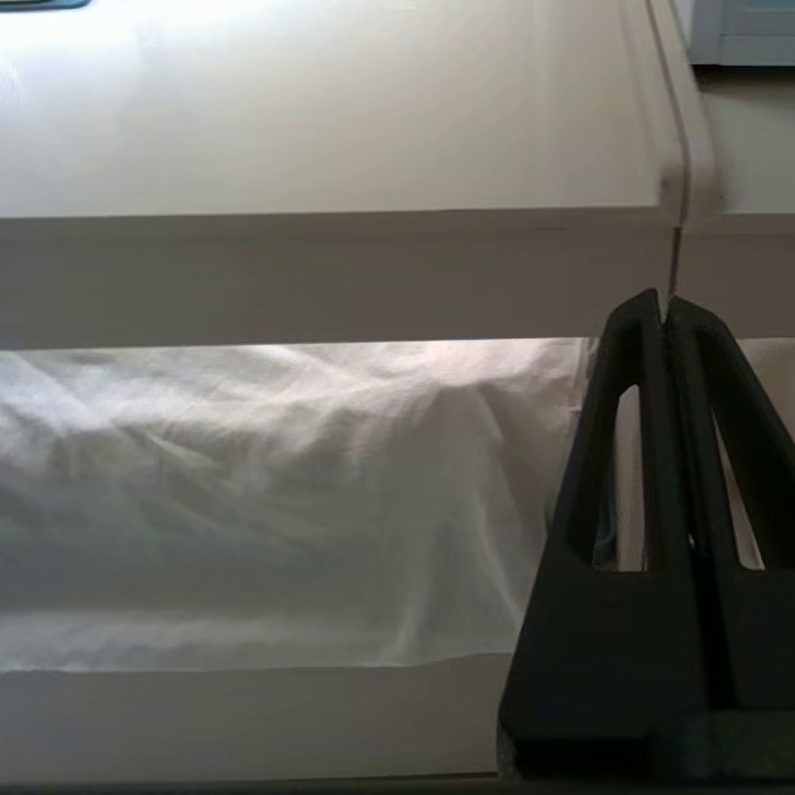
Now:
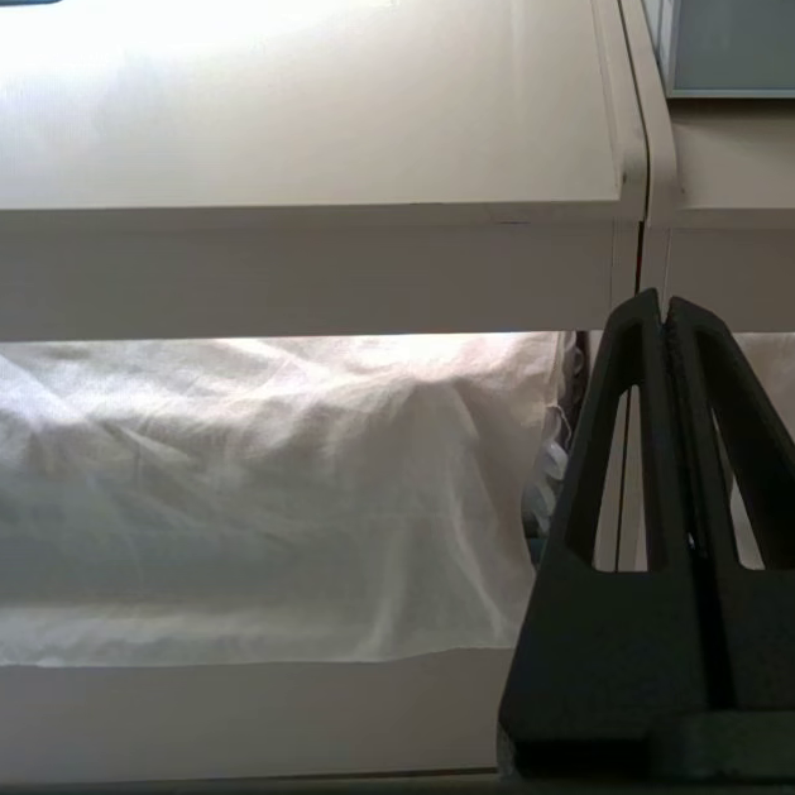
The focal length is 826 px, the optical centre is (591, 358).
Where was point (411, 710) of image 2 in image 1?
[433, 715]
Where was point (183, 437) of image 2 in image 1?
[207, 442]
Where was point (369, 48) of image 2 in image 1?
[397, 52]
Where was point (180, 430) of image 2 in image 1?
[203, 435]
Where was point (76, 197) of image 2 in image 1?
[110, 205]
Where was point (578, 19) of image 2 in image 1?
[605, 21]
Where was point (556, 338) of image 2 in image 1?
[580, 342]
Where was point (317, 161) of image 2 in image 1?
[351, 167]
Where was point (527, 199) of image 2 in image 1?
[564, 205]
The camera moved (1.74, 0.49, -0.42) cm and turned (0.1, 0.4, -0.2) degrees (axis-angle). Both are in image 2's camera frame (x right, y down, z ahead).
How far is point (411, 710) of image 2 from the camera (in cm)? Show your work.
Match in image 1: (433, 715)
Lens distortion: small
Corrected for the turn = (433, 715) rotated by (-0.1, -0.4, 0.2) degrees = (426, 717)
Shift in x = 426 - 411 = 15 px
Pixels from centre = 426 - 591 = -165 px
Depth = (focal length * move right - pixels from centre * move ahead) / shift = (826 * 1.74 - (-165) * (-0.42)) / 15 = (1437.24 - 69.3) / 15 = 1367.94 / 15 = 91.2 cm
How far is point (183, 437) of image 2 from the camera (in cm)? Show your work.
Match in image 1: (207, 442)
Lens distortion: small
Corrected for the turn = (207, 442) rotated by (-0.1, -0.4, 0.2) degrees = (200, 442)
Shift in x = 200 - 183 = 17 px
Pixels from centre = 200 - 591 = -391 px
Depth = (focal length * move right - pixels from centre * move ahead) / shift = (826 * 1.74 - (-391) * (-0.42)) / 17 = (1437.24 - 164.22) / 17 = 1273.02 / 17 = 74.9 cm
